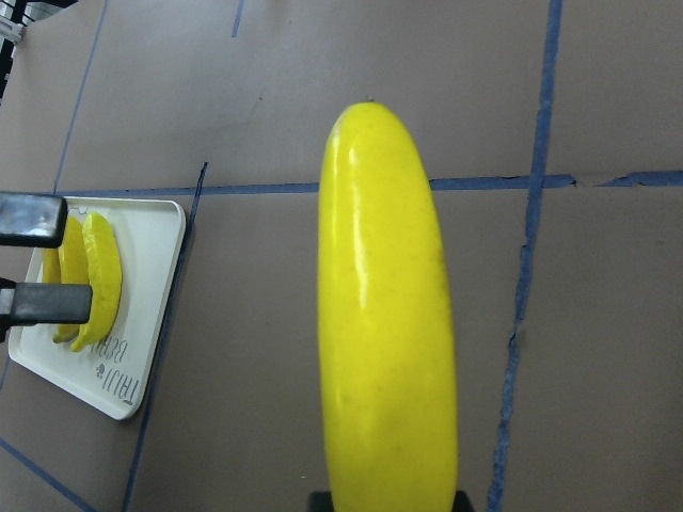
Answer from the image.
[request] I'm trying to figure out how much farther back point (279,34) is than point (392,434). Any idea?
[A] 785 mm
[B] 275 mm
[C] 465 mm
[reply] C
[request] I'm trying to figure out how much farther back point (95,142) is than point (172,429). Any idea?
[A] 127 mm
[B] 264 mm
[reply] B
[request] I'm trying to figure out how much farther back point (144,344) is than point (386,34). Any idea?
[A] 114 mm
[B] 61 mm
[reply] A
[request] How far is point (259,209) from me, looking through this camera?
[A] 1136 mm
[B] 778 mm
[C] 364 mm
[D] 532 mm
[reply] D
